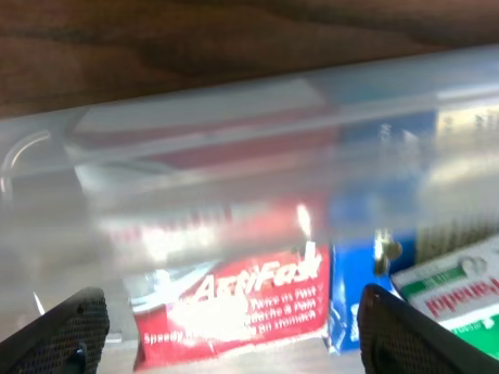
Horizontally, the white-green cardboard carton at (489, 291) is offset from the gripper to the right.
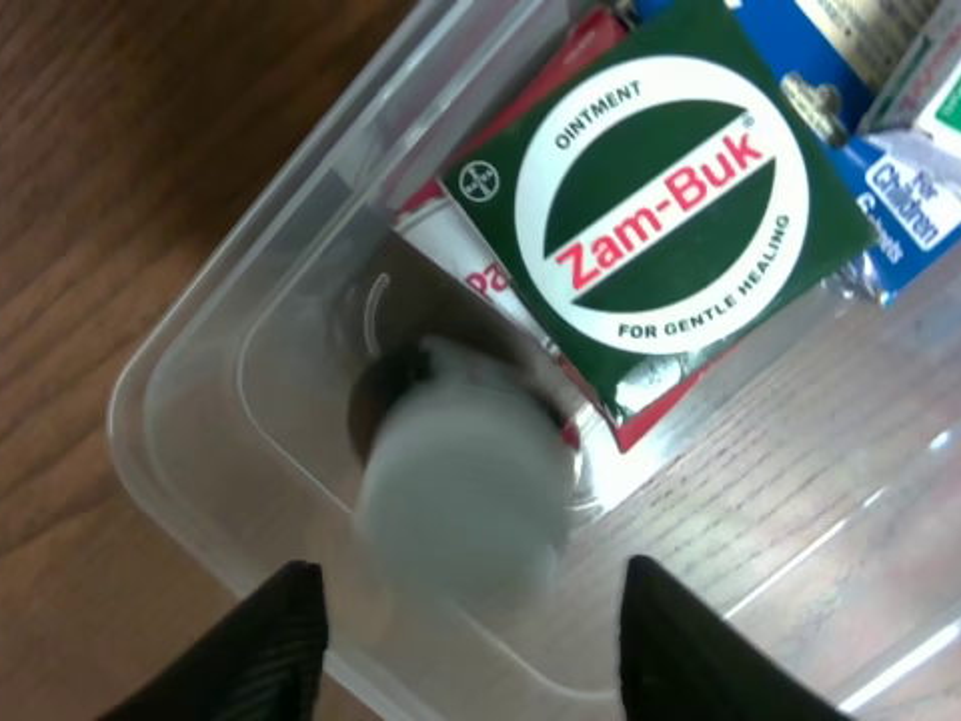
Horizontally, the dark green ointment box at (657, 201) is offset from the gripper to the right.
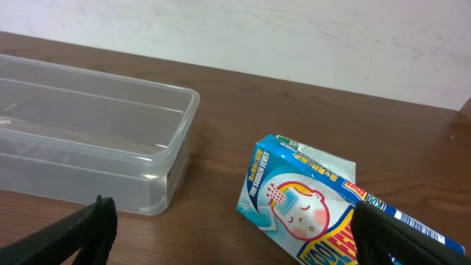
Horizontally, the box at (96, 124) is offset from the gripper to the left.
